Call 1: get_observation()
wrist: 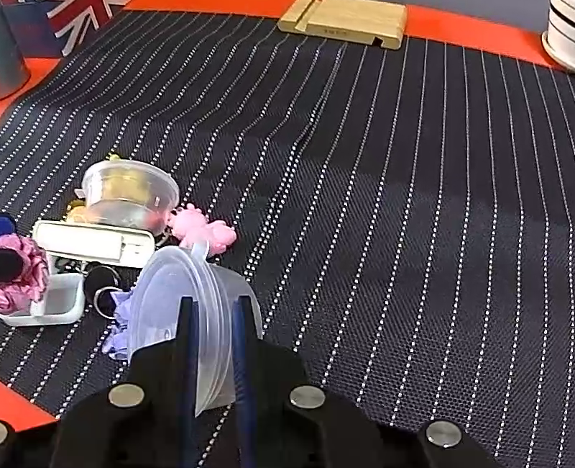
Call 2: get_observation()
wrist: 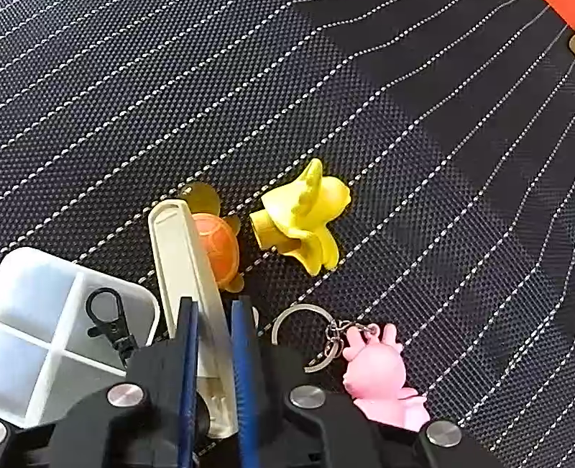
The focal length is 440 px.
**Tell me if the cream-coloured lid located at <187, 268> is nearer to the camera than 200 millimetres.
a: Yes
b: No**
a

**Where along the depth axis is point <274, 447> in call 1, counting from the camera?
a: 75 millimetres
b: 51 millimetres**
a

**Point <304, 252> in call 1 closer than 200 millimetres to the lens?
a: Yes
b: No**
b

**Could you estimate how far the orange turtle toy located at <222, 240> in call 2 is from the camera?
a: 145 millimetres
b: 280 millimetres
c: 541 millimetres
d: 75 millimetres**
a

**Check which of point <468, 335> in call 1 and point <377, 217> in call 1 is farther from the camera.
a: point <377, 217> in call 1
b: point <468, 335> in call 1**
a

